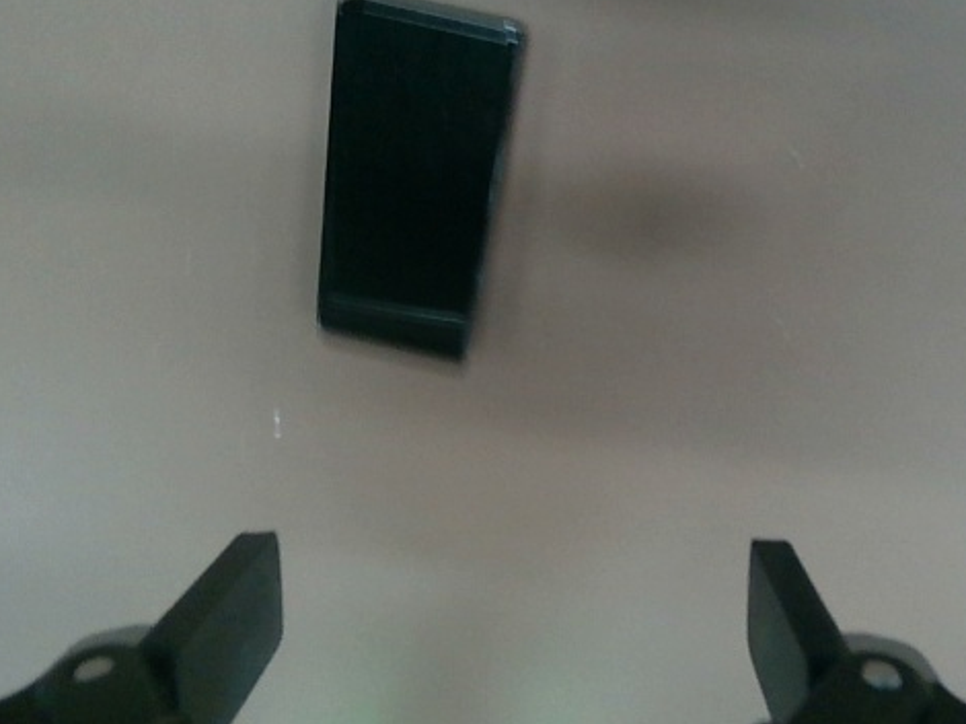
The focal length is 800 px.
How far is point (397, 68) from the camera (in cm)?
30.2
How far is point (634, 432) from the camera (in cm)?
38.6
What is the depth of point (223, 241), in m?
0.352
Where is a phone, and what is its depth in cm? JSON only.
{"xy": [426, 73], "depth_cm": 30.2}
